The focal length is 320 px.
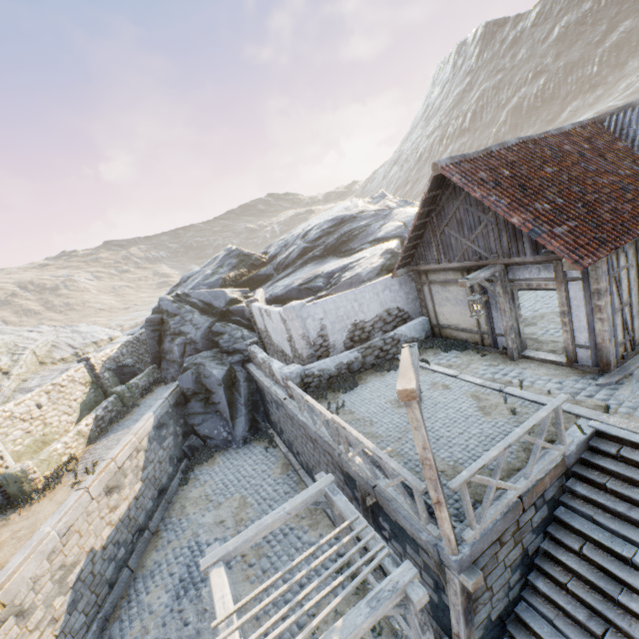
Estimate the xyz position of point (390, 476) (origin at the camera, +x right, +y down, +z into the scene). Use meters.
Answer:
(1.30, 2.87, 5.84)

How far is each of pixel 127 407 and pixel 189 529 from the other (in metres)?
7.53

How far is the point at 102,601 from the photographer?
956cm

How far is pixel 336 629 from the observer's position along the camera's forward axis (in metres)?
4.71

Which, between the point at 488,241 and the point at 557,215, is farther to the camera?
the point at 488,241

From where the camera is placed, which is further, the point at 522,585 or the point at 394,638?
the point at 394,638

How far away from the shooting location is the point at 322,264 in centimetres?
2333

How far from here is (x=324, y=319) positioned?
38.6 feet

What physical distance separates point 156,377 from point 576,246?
21092 mm

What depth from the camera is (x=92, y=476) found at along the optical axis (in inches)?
421

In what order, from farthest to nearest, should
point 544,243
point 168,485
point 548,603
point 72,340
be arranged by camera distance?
point 72,340 → point 168,485 → point 544,243 → point 548,603

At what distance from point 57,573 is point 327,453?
790 cm

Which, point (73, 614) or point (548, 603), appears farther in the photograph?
point (73, 614)

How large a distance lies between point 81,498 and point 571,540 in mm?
12723

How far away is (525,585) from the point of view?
235 inches

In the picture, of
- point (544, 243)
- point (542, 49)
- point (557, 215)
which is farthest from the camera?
point (542, 49)

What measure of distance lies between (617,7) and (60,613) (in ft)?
380

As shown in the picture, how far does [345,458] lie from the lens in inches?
308

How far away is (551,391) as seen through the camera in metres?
7.74

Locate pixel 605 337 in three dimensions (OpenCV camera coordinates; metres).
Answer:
(6.66, 0.43, 7.44)

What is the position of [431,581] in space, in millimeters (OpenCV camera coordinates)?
(2094, 4887, 5957)

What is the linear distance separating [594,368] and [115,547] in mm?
15163

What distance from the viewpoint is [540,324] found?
11.1 meters
